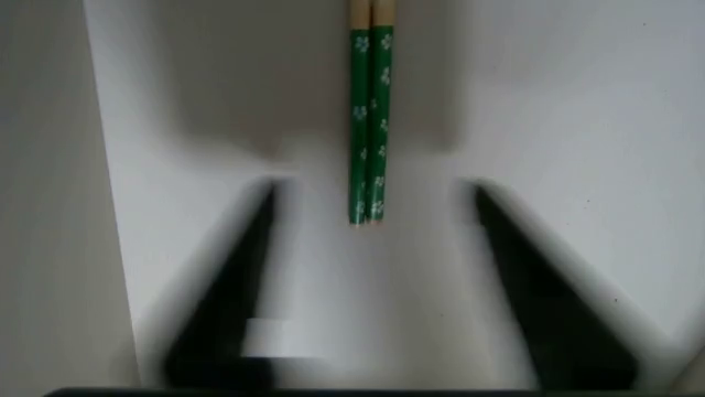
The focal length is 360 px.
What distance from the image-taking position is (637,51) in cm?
13.5
